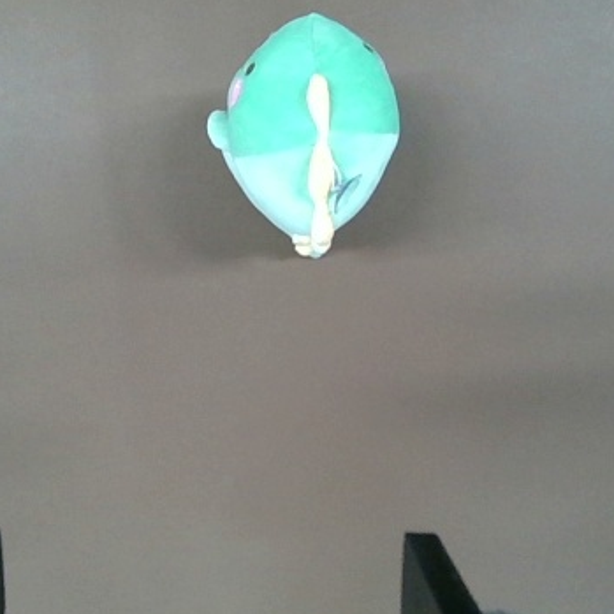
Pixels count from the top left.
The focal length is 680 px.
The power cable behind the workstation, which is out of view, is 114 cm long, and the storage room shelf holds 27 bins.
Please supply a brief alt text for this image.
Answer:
Teal plush toy on a plain grey-brown surface
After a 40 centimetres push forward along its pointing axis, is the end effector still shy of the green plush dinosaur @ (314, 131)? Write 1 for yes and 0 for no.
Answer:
0
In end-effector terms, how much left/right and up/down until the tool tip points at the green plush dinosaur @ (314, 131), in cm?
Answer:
4.5 centimetres to the right, then 12.8 centimetres up
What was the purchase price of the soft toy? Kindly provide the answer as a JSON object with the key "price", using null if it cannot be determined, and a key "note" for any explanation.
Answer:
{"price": null, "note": "The price cannot be determined from the photo."}
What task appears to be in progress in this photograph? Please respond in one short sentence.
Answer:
The gripper appears to be approaching a plush toy, possibly to pick it up.
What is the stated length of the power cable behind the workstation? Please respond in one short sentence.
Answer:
The power cable is stated to be 114 cm long.
